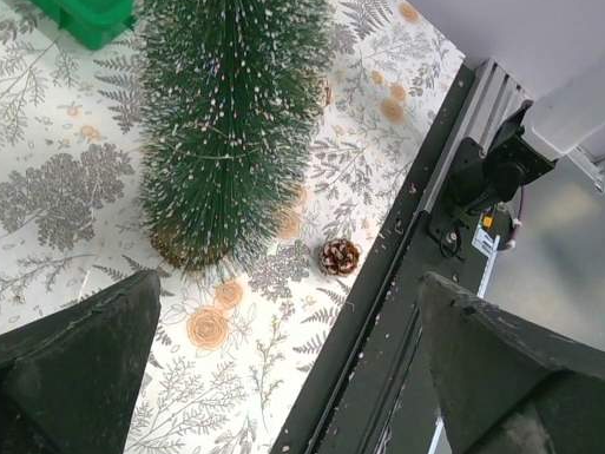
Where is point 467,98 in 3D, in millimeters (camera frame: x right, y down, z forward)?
(275, -214, 768)

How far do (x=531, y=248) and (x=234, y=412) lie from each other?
0.51 metres

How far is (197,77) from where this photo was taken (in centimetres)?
20.0

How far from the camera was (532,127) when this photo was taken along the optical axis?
20.24 inches

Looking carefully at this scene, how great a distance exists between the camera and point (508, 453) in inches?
3.46

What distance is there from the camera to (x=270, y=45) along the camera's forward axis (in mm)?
186

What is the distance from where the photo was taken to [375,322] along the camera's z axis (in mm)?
529

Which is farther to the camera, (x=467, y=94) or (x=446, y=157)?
(x=467, y=94)

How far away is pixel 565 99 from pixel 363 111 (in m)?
0.25

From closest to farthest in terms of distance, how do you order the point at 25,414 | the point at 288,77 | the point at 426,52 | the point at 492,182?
the point at 25,414
the point at 288,77
the point at 492,182
the point at 426,52

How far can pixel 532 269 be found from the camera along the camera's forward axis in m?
0.69

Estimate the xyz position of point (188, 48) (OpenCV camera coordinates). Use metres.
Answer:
(-0.048, -0.074, 0.189)

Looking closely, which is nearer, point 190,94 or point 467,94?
point 190,94

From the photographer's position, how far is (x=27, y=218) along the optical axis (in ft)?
1.31

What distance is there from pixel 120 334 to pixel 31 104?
411mm

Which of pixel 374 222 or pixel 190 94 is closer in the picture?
pixel 190 94

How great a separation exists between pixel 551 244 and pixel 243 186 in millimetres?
622

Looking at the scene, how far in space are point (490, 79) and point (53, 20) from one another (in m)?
0.68

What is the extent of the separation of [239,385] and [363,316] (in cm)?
16.6

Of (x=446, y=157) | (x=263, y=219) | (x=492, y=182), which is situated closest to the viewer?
(x=263, y=219)

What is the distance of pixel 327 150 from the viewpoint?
581 millimetres

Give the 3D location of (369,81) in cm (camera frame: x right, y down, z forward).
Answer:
(9.6, -20.9, 66.1)

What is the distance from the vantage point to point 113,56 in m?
0.49
